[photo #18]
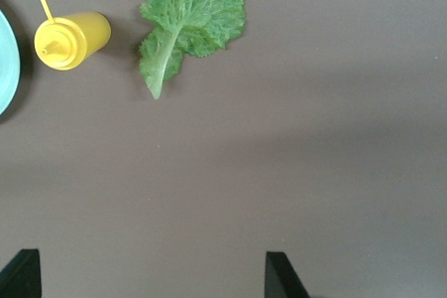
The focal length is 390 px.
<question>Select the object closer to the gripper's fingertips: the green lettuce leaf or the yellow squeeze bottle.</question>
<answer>the yellow squeeze bottle</answer>
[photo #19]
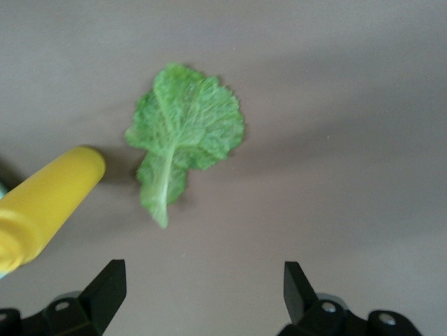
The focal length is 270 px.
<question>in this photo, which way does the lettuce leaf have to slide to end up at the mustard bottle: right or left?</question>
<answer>left</answer>
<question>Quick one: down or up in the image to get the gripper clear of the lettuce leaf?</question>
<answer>down</answer>
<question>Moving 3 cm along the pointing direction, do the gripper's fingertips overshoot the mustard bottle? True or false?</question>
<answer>false</answer>
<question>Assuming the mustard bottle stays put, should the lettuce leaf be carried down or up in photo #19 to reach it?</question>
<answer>down</answer>
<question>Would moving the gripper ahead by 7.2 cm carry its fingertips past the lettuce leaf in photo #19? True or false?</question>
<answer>false</answer>
